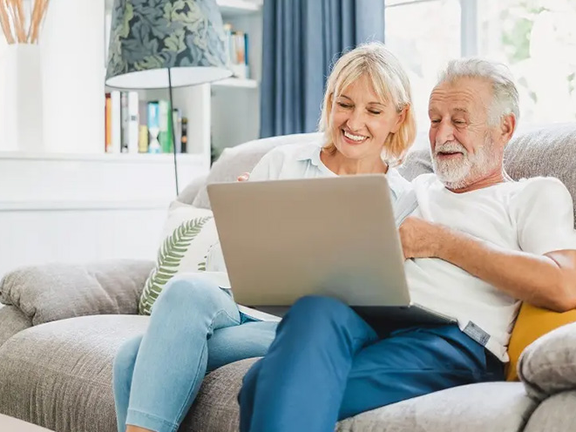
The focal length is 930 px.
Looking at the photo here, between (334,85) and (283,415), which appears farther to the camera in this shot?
(334,85)

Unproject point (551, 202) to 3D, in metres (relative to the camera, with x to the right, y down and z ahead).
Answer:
(0.51, -0.03, 1.83)

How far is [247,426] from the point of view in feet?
5.12

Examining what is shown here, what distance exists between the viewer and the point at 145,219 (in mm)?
3675

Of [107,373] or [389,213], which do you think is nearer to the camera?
[389,213]

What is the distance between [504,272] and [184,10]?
176 centimetres

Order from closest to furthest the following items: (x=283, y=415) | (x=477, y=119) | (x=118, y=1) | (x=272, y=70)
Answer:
(x=283, y=415) < (x=477, y=119) < (x=118, y=1) < (x=272, y=70)

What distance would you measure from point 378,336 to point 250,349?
0.91 feet

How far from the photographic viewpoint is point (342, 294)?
5.22 ft

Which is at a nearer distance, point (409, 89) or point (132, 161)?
point (409, 89)

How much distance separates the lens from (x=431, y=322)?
68.7 inches

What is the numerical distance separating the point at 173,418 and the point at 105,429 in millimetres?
373

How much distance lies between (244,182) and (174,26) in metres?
1.71

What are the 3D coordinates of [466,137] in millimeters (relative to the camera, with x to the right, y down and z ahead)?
(376, -166, 1973)

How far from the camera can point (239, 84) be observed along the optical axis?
4.07 metres

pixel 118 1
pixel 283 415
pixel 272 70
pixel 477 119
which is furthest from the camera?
pixel 272 70

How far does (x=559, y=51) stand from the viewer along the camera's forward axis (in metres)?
3.50

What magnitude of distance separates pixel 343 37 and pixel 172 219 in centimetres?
137

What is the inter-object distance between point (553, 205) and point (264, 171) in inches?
27.9

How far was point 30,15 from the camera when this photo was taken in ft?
12.0

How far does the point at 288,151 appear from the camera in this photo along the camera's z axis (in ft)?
7.40

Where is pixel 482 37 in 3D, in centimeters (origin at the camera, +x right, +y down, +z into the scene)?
(77, -71, 370)

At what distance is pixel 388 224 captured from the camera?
146 centimetres
